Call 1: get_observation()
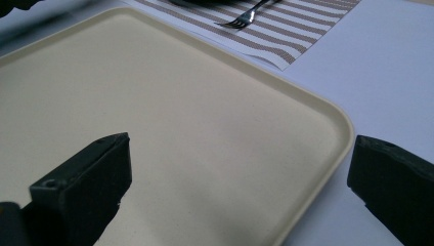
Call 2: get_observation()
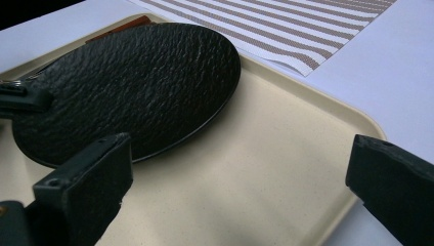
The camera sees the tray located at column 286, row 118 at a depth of 181 mm.
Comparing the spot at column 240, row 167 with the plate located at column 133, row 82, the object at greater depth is the plate located at column 133, row 82.
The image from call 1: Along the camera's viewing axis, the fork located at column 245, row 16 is 302 mm out.
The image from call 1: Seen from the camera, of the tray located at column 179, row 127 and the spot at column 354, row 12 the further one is the spot at column 354, row 12.
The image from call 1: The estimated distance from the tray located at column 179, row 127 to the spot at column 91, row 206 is 133 mm.
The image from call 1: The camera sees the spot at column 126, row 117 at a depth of 212 mm.
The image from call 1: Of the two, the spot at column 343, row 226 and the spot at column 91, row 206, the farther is the spot at column 343, row 226.
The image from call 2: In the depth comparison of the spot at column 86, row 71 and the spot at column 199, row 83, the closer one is the spot at column 199, row 83.
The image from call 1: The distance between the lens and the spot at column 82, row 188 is 61 mm.
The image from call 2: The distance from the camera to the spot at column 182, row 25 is 265 mm.
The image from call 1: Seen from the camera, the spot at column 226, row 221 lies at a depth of 144 mm.
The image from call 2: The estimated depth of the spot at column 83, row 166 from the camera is 65 mm.
